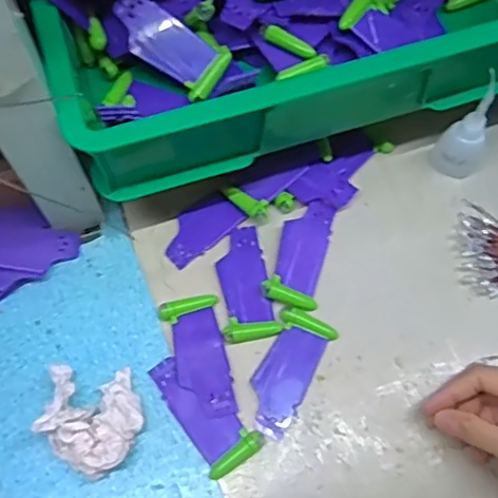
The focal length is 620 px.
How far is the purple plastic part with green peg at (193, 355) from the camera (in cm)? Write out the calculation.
Edges: (187, 298), (210, 415)
Real size ≈ 8.7 cm
Apparent size = sqrt((210 - 187)^2 + (415 - 298)^2) = 119 px
Distance from the camera = focal length * real size / apparent size = 620 * 8.7 / 119 = 45.3 cm
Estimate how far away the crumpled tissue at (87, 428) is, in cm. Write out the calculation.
Edges: (70, 367), (70, 466)
Real size ≈ 6.7 cm
Apparent size = 466 - 367 = 99 px
Distance from the camera = focal length * real size / apparent size = 620 * 6.7 / 99 = 42.0 cm
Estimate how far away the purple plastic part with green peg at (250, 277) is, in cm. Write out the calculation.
Edges: (234, 230), (265, 338)
Real size ≈ 8.6 cm
Apparent size = sqrt((265 - 234)^2 + (338 - 230)^2) = 112 px
Distance from the camera = focal length * real size / apparent size = 620 * 8.6 / 112 = 47.6 cm
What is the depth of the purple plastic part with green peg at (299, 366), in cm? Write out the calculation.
Edges: (321, 320), (261, 430)
Real size ≈ 9.0 cm
Apparent size = sqrt((321 - 261)^2 + (430 - 320)^2) = 125 px
Distance from the camera = focal length * real size / apparent size = 620 * 9.0 / 125 = 44.6 cm
